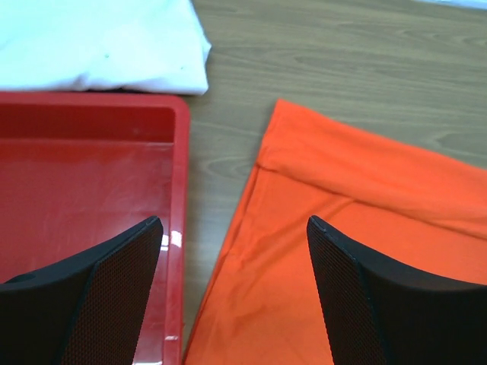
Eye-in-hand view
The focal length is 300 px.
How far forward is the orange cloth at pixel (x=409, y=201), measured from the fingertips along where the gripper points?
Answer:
Roughly 130 mm.
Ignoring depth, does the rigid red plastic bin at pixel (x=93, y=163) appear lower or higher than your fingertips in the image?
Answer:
In the image, the rigid red plastic bin at pixel (x=93, y=163) appears higher than the fingertips.
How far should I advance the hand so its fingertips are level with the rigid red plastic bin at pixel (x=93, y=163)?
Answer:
About 156 mm.
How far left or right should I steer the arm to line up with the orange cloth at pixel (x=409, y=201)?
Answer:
That's 202 mm to the right.
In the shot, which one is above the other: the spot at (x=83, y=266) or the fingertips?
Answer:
In the shot, the fingertips are above the spot at (x=83, y=266).
